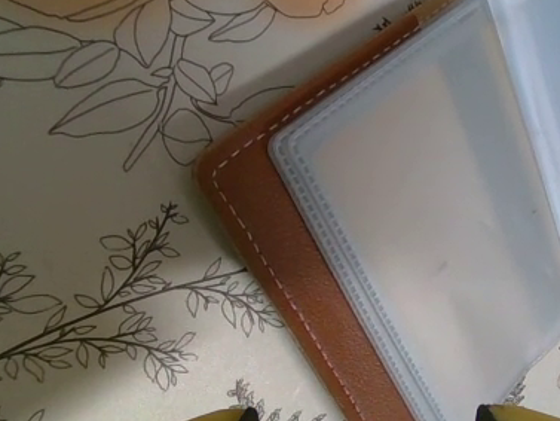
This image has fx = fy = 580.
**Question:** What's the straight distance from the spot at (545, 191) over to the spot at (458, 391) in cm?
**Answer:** 5.6

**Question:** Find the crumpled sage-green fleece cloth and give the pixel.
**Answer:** Can't see any crumpled sage-green fleece cloth.

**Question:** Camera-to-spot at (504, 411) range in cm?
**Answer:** 8.1

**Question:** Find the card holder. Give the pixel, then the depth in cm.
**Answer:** (266, 226), 10.9cm

